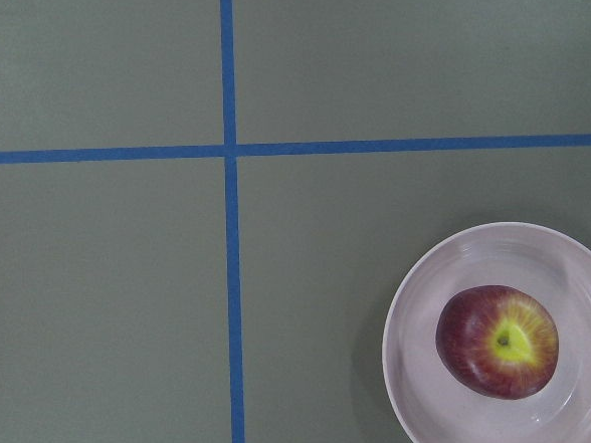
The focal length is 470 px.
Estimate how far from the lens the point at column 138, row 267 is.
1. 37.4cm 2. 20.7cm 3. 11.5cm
1.
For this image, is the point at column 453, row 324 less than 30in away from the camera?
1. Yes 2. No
1.
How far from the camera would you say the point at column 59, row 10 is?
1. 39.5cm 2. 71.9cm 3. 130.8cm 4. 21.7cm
1.
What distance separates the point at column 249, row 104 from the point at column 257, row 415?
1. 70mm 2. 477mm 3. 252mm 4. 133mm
3.
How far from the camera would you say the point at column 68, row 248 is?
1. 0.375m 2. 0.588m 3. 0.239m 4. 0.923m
1.
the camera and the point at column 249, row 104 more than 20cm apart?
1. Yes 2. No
1.
